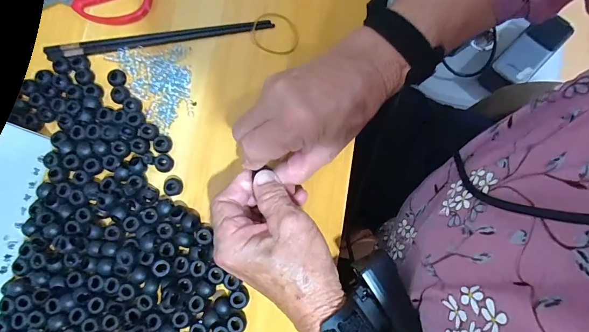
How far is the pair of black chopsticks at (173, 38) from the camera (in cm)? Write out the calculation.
Opposite edges: (44, 54), (273, 23)
True size ≈ 24.2 cm
Size in the image = sqrt((273 - 44)^2 + (54 - 23)^2) = 231 px
Focal length ≈ 350 px
Distance = focal length * true size / size in the image = 350 * 24.2 / 231 = 36.7 cm
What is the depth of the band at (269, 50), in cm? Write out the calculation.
Opposite edges: (250, 33), (298, 33)
True size ≈ 5.0 cm
Size in the image = 298 - 250 = 48 px
Distance = focal length * true size / size in the image = 350 * 5.0 / 48 = 36.5 cm
